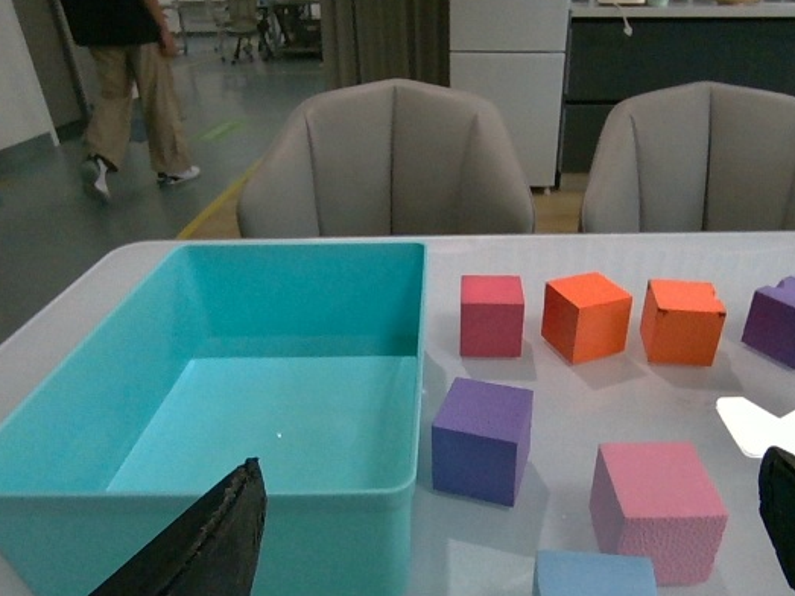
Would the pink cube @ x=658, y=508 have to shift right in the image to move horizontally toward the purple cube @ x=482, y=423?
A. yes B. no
B. no

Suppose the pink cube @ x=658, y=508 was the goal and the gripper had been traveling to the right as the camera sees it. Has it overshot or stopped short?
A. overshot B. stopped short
B. stopped short

